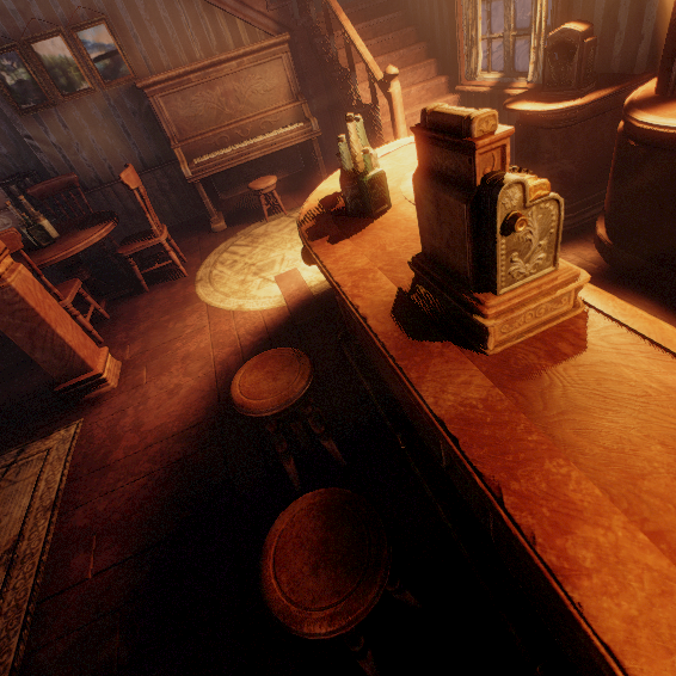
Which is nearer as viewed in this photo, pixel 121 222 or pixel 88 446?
pixel 88 446

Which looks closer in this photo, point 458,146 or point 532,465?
point 532,465

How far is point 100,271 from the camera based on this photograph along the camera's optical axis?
553 centimetres

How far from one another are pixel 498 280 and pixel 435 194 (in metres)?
0.32

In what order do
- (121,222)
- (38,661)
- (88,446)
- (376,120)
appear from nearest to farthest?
(38,661) < (88,446) < (376,120) < (121,222)

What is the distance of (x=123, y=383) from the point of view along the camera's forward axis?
10.8 ft

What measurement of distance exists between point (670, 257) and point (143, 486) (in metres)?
3.63

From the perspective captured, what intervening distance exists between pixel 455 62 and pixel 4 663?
6.49 metres

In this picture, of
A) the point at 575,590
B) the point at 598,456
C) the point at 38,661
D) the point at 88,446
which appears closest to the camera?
the point at 575,590

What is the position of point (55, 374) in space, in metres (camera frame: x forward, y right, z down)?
(3.10, -2.20, 0.29)

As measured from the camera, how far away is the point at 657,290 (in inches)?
96.2

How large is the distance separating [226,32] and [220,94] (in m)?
0.92

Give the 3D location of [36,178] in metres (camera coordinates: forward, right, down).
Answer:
(5.90, -4.45, -2.36)

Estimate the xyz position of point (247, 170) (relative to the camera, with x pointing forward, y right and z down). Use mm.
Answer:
(5684, -1308, -2461)

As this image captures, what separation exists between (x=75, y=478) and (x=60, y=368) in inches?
36.9

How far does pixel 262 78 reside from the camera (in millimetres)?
5136

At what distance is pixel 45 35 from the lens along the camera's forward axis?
4709mm

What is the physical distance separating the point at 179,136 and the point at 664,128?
526 cm

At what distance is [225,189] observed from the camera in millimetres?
5728

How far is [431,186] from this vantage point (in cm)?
113

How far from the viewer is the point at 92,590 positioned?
200cm

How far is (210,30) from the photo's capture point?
516cm

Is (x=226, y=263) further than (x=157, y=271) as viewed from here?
No
